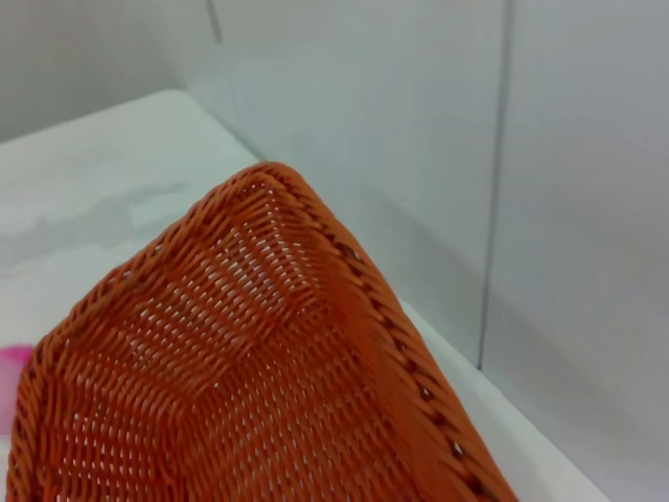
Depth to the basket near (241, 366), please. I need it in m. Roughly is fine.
approximately 0.49 m

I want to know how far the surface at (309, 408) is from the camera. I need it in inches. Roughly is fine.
approximately 17 in

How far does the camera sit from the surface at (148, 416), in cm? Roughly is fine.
approximately 46 cm

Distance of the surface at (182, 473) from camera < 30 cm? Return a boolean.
false

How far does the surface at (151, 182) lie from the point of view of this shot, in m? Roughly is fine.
approximately 0.71 m

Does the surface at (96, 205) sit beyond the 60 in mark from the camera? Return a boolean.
false

